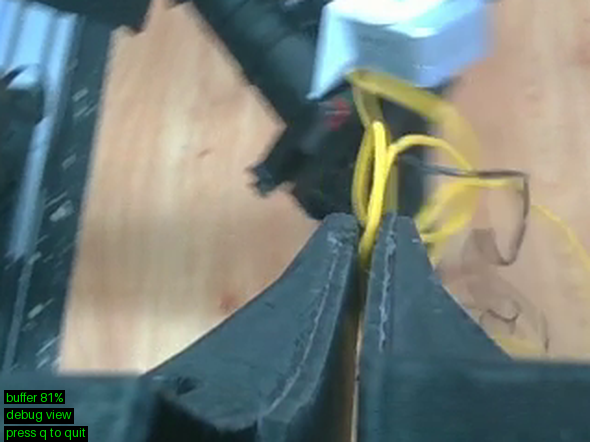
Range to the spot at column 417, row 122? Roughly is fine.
Looks like 34 centimeters.
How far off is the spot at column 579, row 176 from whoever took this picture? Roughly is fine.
It's 65 centimeters away.
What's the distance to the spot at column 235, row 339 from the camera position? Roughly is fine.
It's roughly 9 centimeters from the lens.
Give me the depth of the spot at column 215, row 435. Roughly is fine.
Roughly 4 centimeters.
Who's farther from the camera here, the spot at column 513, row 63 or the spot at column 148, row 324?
The spot at column 513, row 63 lies farther out.
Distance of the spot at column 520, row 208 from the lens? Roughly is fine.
Its depth is about 64 centimeters.
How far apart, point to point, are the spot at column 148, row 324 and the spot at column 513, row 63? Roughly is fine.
The distance is about 39 centimeters.
